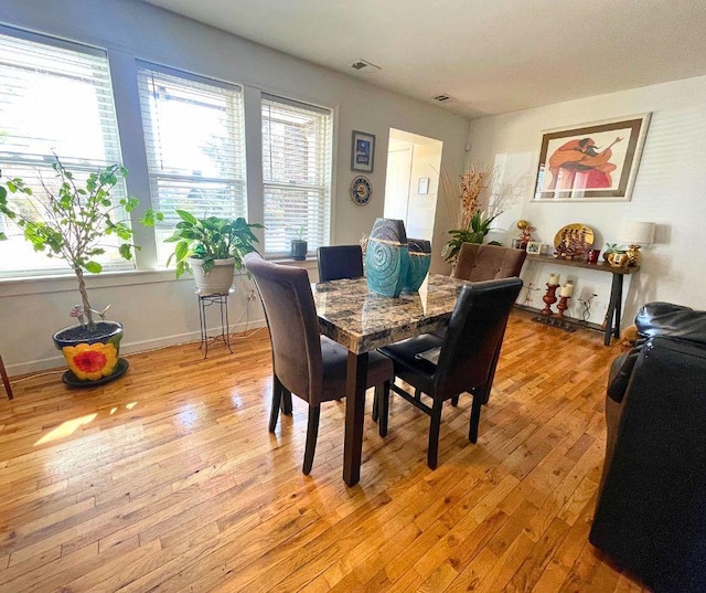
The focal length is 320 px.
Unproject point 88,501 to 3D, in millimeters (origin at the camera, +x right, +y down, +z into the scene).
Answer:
(-1099, 853, 1330)

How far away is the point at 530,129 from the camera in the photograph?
3943 mm

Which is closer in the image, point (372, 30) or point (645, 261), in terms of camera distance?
point (372, 30)

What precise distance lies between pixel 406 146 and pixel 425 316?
13.6 ft

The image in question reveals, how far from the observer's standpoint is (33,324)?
2205mm

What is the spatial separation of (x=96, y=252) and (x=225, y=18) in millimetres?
1909

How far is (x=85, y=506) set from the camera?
4.30 ft

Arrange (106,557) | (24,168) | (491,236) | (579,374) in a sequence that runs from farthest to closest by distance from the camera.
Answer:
(491,236) → (579,374) → (24,168) → (106,557)

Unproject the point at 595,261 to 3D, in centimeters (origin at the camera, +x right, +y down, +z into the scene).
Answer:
(257, -37, 339)

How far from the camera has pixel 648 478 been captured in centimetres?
101

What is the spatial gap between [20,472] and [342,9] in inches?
124

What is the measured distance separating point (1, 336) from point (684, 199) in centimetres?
565

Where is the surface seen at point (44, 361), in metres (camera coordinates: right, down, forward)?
(-2.20, 0.46, 2.28)

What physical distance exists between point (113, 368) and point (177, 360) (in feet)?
1.36

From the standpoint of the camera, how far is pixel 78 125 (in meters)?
2.16

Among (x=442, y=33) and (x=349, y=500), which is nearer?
(x=349, y=500)

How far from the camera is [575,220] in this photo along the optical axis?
3.70 metres

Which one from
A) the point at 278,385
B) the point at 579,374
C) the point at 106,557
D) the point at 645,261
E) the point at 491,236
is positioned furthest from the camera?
the point at 491,236

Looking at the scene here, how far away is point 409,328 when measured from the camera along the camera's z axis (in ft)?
4.39

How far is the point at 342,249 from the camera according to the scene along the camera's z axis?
7.54 ft

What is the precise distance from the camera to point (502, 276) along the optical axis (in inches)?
86.7

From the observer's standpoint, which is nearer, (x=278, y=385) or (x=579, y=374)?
(x=278, y=385)

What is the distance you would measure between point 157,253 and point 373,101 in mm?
2683
